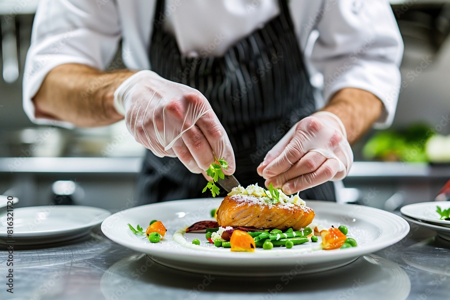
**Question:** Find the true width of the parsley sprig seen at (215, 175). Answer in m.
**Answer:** ~0.020 m

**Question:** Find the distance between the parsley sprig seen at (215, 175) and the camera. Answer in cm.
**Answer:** ~64.1 cm

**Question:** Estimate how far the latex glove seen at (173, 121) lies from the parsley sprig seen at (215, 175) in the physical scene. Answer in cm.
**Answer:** ~7.6 cm

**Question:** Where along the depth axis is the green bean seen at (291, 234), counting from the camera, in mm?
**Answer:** ~614 mm

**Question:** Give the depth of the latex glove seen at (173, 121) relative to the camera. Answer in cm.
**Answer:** ~61.2 cm

